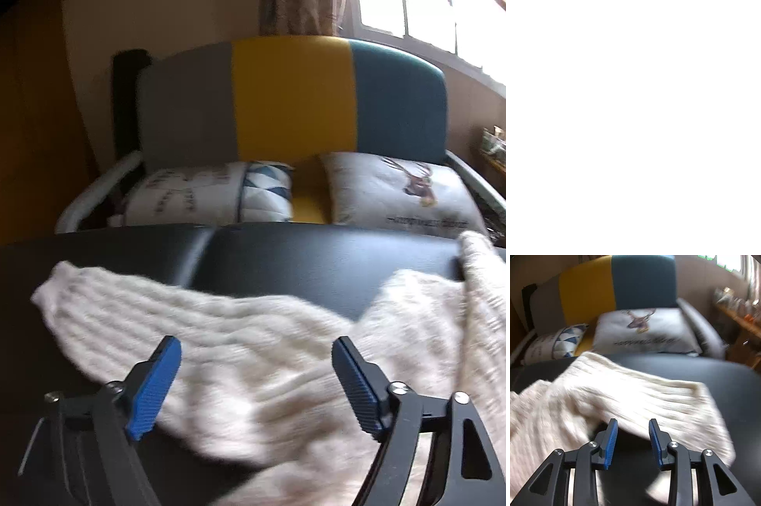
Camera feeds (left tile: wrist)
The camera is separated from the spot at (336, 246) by 269 mm.
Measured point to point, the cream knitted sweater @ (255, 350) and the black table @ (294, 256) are 126 mm apart.
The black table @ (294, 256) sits 264 mm from the camera.
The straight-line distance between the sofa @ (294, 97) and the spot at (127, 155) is 607 mm.
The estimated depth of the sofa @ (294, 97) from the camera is 618 mm.
